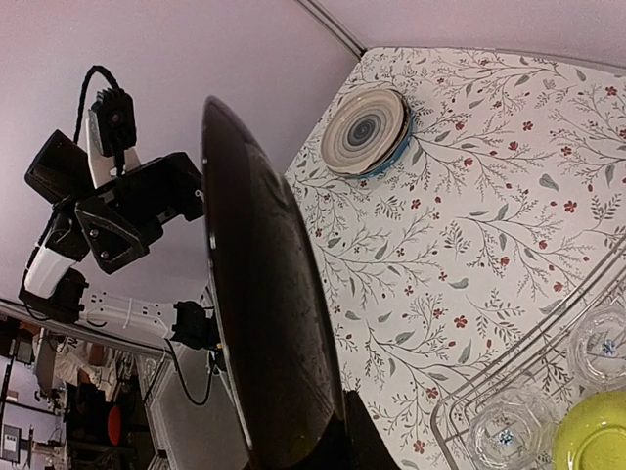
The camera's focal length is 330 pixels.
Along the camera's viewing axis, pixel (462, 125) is 19 in out.
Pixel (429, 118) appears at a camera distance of 21 in.
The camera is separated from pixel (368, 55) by 30 in.
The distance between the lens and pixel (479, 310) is 14 in.
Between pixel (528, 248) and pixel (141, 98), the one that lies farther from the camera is pixel (141, 98).
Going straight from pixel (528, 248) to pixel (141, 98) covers 30 in.
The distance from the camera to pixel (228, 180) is 3 in.
